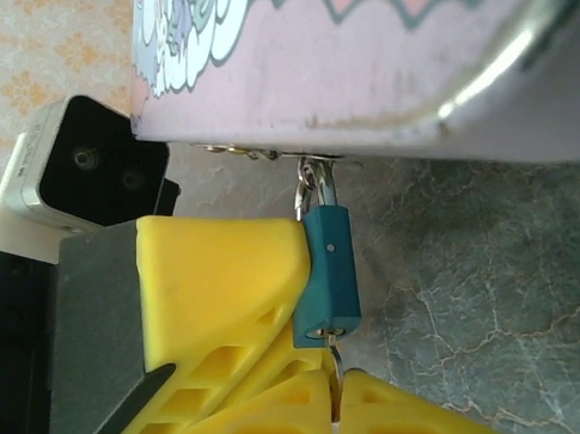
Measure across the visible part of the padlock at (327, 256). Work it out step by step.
Physical size ≈ 4.0 cm
Edges: (327, 163), (327, 343)
Size in the image = 343 - 163 = 180 px
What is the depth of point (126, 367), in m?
0.090
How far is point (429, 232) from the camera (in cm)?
13.8
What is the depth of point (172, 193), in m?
0.184
